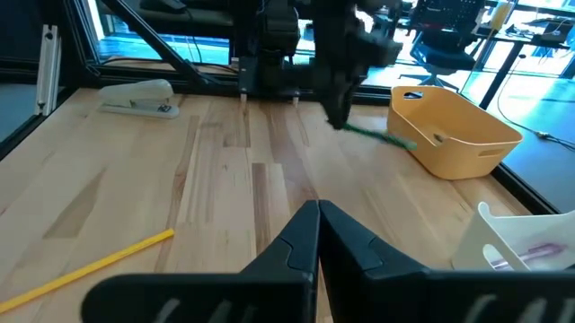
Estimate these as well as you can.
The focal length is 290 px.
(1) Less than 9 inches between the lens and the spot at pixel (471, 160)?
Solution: No
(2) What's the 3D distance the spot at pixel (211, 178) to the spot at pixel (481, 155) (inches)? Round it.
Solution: 15 inches
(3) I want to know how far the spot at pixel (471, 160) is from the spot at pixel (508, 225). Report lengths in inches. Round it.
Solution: 5 inches
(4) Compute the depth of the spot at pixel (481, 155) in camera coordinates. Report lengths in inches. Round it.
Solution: 17 inches
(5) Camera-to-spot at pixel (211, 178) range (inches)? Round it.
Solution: 15 inches
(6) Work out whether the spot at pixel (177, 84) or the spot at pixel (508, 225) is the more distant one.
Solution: The spot at pixel (177, 84)
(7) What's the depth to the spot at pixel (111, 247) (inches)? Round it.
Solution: 11 inches
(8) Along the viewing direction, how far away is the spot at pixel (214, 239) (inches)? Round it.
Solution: 12 inches
